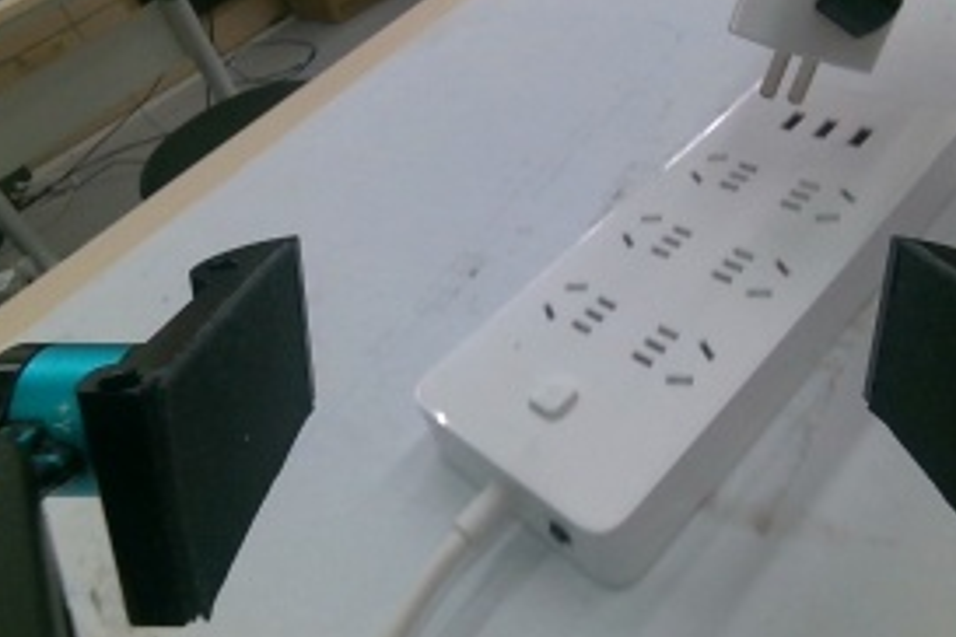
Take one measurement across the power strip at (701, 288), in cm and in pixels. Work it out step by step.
True span ≈ 9.3 cm
Endpoints: (612, 214), (808, 377)
Apparent span = √((808 - 612)² + (377 - 214)²) = 255 px
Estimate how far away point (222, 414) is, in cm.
7.9
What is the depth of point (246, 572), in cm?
24.3
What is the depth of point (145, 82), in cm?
224.6
